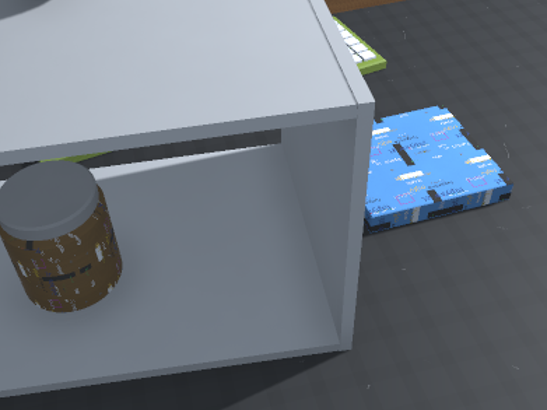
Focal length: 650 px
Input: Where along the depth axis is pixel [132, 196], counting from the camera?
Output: Looking through the camera, pixel [132, 196] is about 64.9 cm away.
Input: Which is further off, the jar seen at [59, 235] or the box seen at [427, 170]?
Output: Of the pair the jar seen at [59, 235] and the box seen at [427, 170], the one farther out is the box.
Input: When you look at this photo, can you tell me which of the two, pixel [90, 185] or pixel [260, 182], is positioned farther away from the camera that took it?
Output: Of the two, pixel [90, 185] and pixel [260, 182], the farther is pixel [260, 182].
